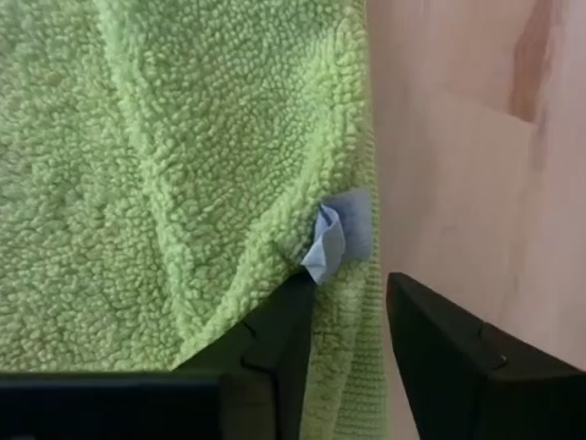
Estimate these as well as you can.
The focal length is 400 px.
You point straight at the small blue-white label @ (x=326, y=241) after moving 0.3 inches left and 0.7 inches up.
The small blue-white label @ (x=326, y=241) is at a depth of 3.9 inches.
